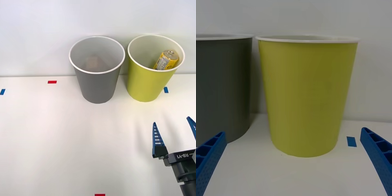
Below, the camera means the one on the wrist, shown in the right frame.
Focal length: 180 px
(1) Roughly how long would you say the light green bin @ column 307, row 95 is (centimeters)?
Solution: I'd say 27.8 cm.
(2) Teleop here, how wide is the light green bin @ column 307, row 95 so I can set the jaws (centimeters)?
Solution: Maybe 16.2 cm.
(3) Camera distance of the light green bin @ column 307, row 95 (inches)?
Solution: The depth is 12.4 in.
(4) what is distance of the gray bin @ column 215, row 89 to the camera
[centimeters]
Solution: I'd estimate 34.7 cm.
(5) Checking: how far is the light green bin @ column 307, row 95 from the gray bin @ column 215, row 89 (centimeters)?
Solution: Approximately 17.6 cm.
